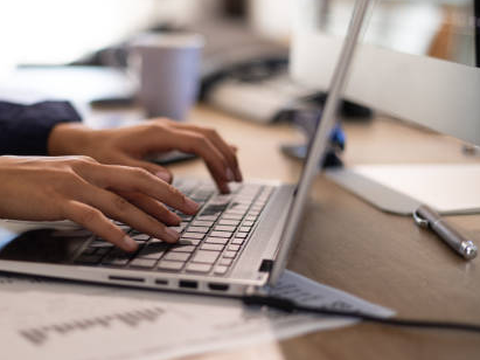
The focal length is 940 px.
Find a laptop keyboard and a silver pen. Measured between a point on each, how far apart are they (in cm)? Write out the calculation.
Laptop keyboard: at (196, 234), depth ≈ 69.5 cm
Silver pen: at (445, 232), depth ≈ 73.5 cm
Difference in the image plane ≈ 19.8 cm
Depth difference = 73.5 - 69.5 = 4.0 cm
Distance = sqrt(difference in the image plane^2 + depth difference^2) = sqrt(19.8^2 + 4.0^2) = 20.2 cm
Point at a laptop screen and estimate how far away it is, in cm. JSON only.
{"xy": [327, 115], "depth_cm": 60.8}
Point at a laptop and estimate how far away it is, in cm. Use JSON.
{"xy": [208, 236], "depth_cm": 68.9}
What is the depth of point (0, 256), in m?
0.656
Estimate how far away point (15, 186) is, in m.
0.694
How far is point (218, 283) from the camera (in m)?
0.613
